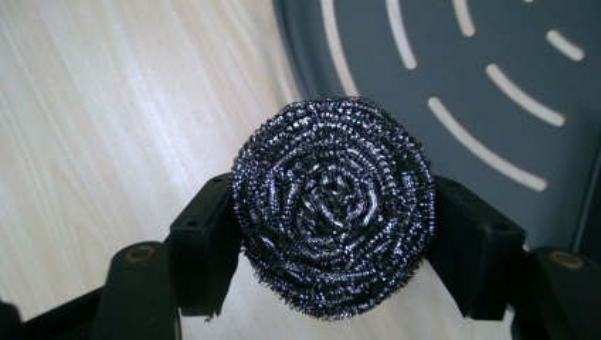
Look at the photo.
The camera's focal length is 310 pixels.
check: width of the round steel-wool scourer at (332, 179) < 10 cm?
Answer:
Yes
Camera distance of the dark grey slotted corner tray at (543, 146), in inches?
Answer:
7.3
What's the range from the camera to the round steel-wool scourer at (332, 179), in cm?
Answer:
6.9
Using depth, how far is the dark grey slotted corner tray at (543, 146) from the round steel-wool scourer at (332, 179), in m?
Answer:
0.182
